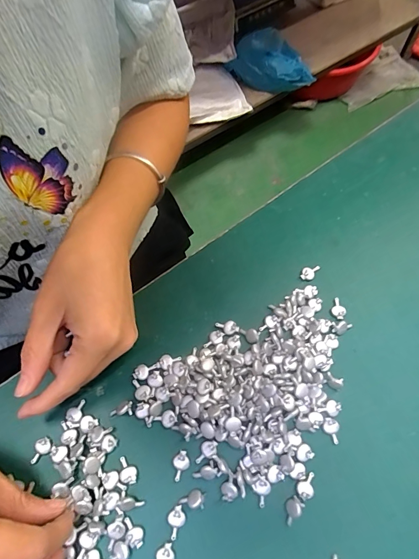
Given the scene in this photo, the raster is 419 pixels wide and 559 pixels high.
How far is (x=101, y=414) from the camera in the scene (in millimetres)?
248

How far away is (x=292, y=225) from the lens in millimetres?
317

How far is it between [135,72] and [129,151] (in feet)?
0.20

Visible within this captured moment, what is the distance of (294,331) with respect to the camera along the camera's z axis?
272 millimetres

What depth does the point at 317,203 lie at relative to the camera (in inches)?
12.81

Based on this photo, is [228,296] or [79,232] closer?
[79,232]

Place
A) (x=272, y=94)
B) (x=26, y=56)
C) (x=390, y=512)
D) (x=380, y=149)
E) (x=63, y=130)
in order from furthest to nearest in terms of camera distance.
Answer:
1. (x=272, y=94)
2. (x=380, y=149)
3. (x=390, y=512)
4. (x=63, y=130)
5. (x=26, y=56)

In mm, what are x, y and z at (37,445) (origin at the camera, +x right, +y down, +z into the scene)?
(-115, 111, 236)

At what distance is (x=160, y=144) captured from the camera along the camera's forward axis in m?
0.32

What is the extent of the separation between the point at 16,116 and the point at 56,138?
0.072 ft

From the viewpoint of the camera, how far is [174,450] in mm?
239

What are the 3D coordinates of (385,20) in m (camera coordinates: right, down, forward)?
(0.647, -0.949, 1.296)

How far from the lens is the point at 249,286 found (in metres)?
0.29

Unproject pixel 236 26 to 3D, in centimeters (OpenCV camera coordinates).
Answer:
(8.9, -83.8, 117.2)

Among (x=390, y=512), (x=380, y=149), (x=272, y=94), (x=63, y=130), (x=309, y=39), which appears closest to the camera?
(x=63, y=130)

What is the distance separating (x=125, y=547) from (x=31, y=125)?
25.2 cm

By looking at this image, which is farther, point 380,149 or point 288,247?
point 380,149

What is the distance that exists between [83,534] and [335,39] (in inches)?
62.15

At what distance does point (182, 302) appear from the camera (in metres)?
0.29

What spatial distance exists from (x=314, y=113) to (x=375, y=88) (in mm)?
276

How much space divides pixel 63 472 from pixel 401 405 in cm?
23.6

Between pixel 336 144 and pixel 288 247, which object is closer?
pixel 288 247

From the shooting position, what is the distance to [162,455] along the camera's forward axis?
239 mm
